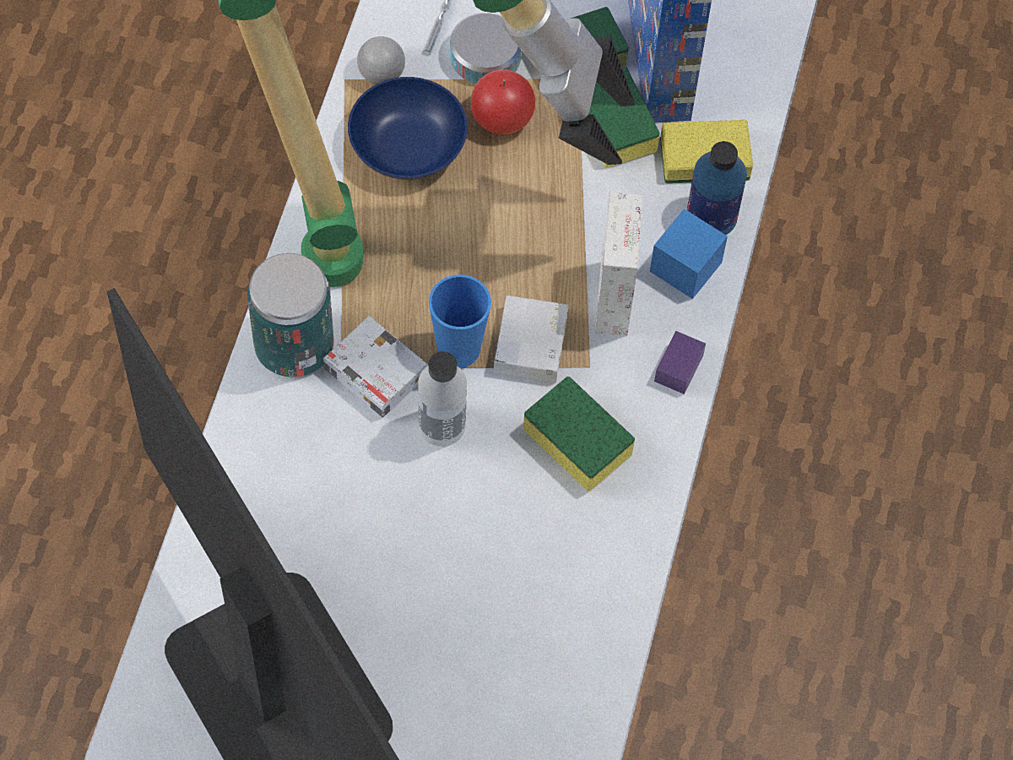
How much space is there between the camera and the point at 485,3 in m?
2.42

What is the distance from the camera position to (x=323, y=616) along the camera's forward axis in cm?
258.8

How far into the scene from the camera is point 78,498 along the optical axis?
3.36 metres

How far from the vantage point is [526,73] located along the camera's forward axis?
291.8 cm

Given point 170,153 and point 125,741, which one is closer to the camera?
point 125,741

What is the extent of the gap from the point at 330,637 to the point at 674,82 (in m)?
0.76

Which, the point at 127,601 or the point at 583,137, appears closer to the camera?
the point at 583,137

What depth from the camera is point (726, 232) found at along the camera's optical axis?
2819 millimetres

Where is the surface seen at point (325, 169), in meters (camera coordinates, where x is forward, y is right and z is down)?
(2.590, -0.191, -0.222)

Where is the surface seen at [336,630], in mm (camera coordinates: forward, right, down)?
(2581, -178, 262)

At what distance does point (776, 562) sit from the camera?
3348mm

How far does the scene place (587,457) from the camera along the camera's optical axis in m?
2.65

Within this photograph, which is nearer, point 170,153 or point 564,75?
point 564,75

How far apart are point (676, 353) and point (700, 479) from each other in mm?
707

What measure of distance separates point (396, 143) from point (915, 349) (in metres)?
0.98

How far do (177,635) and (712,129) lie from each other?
2.795 feet

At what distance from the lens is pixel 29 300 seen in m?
3.50

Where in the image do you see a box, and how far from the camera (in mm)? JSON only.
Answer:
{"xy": [619, 263], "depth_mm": 2627}
